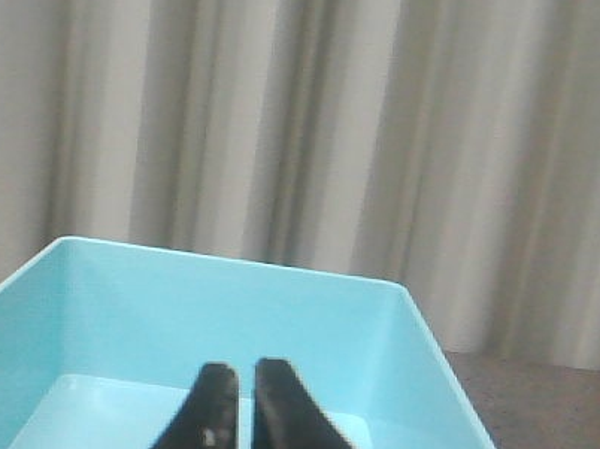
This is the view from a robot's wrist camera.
[request] How far apart are the point at (476, 379) and the point at (126, 199) in real space, point to point?
A. 0.112 m
B. 0.349 m
C. 0.616 m
D. 0.198 m
[reply] B
[request] How far apart are the point at (314, 237) and the point at (161, 397) in real space, point to point?
A. 0.252 m
B. 0.438 m
[reply] A
[request] How far apart are the point at (81, 367) and the point at (547, 363) in real space, point to point?
A. 0.163 m
B. 0.461 m
C. 0.274 m
D. 0.776 m
[reply] B
[request] Checking: how far is the point at (81, 367) from my camera right now?
A. 1.154 m
B. 1.748 m
C. 0.503 m
D. 0.761 m
[reply] C
[request] What depth would a depth sensor at the camera report for the point at (473, 224)?
A. 0.404 m
B. 0.234 m
C. 0.698 m
D. 0.135 m
[reply] C
